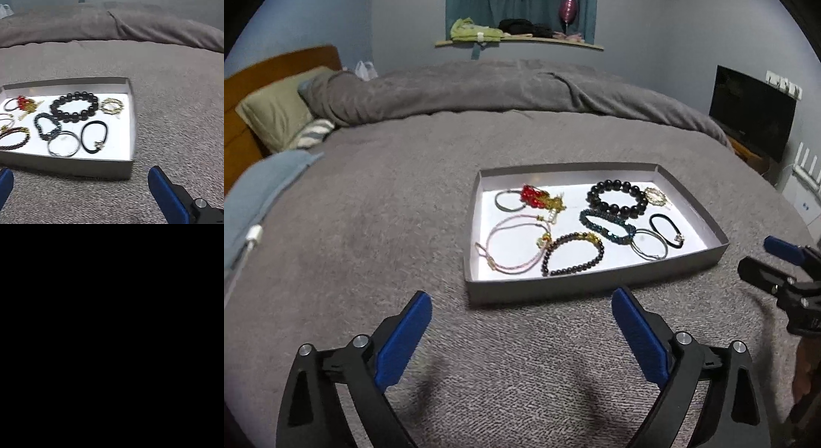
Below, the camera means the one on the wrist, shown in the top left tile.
Looking at the spot at pixel x=110, y=194 and the spot at pixel x=108, y=142, the one further back is the spot at pixel x=108, y=142.
From where the picture was taken, the spot at pixel x=8, y=182 is about 3.3 inches away.
The z-distance from the camera to the grey tray at pixel x=54, y=163 is 6.9 inches.
Taking depth into account, the grey tray at pixel x=54, y=163 and the spot at pixel x=172, y=191 are 5.5 inches apart.
In the real scene, the spot at pixel x=123, y=105 and the spot at pixel x=161, y=17 are separated by 23.8 inches, point to point.
The camera is separated from the spot at pixel x=123, y=105 by 11.8 inches.
From the viewpoint of this photo, the spot at pixel x=172, y=191 is 3.1 inches away.
Given the spot at pixel x=54, y=196 and the spot at pixel x=161, y=17, the farther one from the lens is the spot at pixel x=161, y=17.
